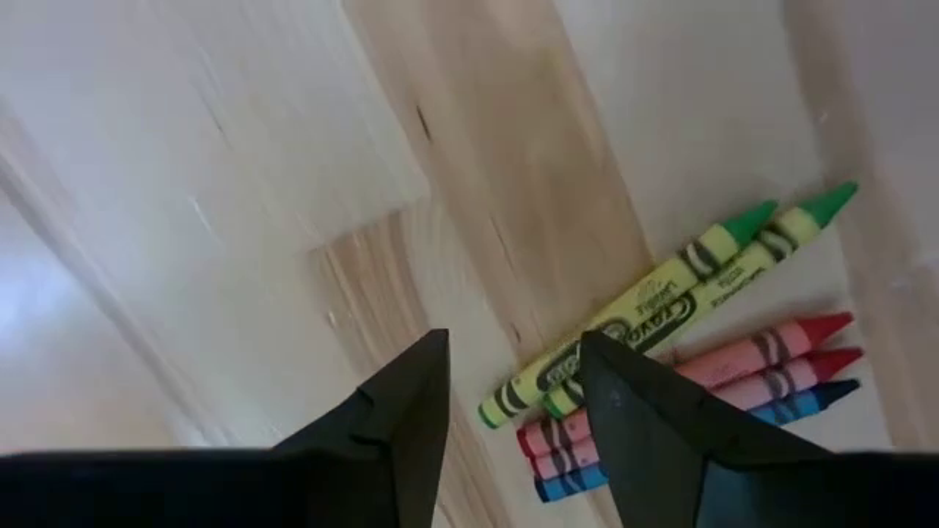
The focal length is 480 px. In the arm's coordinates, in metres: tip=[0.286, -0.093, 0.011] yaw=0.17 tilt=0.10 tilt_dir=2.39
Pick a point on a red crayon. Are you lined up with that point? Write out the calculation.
Red crayon: at (768, 386)
Where the gripper would land: (515, 319)
Offset right in the image ≈ 0.066 m
Offset up in the image ≈ -0.015 m
Image right, in the arm's axes = (cos(yaw), sin(yaw)) = (cos(0.17), sin(0.17)) = (0.986, 0.169)
Image up, in the arm's axes = (-sin(yaw), cos(yaw)) = (-0.169, 0.986)
Move = offset right × image right + offset up × image up = 0.066 × (0.986, 0.169) + (-0.015) × (-0.169, 0.986) = (0.068, -0.004) m
Goal = tip + move = (0.286, -0.093) + (0.068, -0.004) = (0.354, -0.097) m
Distance to move = √(0.068² + (-0.004)²) = 0.068 m
Lined up (within 0.02 m)? 0.068 ≥ 0.02, so no
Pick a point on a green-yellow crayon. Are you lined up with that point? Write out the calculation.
Green-yellow crayon: at (685, 270)
Where the gripper would land: (515, 319)
Offset right in the image ≈ 0.041 m
Offset up in the image ≈ 0.015 m
Image right, in the arm's axes = (cos(yaw), sin(yaw)) = (cos(0.17), sin(0.17)) = (0.986, 0.169)
Image up, in the arm's axes = (-sin(yaw), cos(yaw)) = (-0.169, 0.986)
Move = offset right × image right + offset up × image up = 0.041 × (0.986, 0.169) + 0.015 × (-0.169, 0.986) = (0.038, 0.022) m
Goal = tip + move = (0.286, -0.093) + (0.038, 0.022) = (0.324, -0.071) m
Distance to move = √(0.038² + 0.022²) = 0.044 m
Lined up (within 0.02 m)? 0.044 ≥ 0.02, so no
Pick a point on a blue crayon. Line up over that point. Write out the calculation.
Blue crayon: at (803, 404)
Where the gripper would land: (515, 319)
Offset right in the image ≈ 0.076 m
Offset up in the image ≈ -0.020 m
Image right, in the arm's axes = (cos(yaw), sin(yaw)) = (cos(0.17), sin(0.17)) = (0.986, 0.169)
Image up, in the arm's axes = (-sin(yaw), cos(yaw)) = (-0.169, 0.986)
Move = offset right × image right + offset up × image up = 0.076 × (0.986, 0.169) + (-0.020) × (-0.169, 0.986) = (0.078, -0.007) m
Goal = tip + move = (0.286, -0.093) + (0.078, -0.007) = (0.364, -0.100) m
Distance to move = √(0.078² + (-0.007)²) = 0.078 m
Lined up to begin with (within 0.02 m)? 0.078 ≥ 0.02, so no
